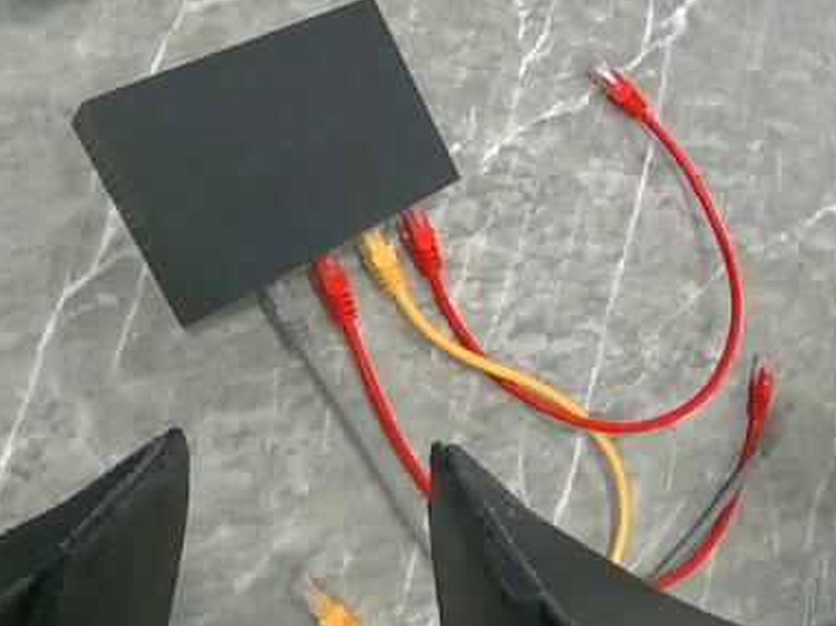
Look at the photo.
Along the gripper's pointing direction, the small matte-black rectangular box at x=259, y=154 lies ahead of the fingertips by 22.7 cm.
The distance separating the red plug at x=419, y=239 from the fingertips is 29.2 cm.
Centering the tool tip on the small matte-black rectangular box at x=259, y=154 calls for a sideways translation of 3.3 cm left.
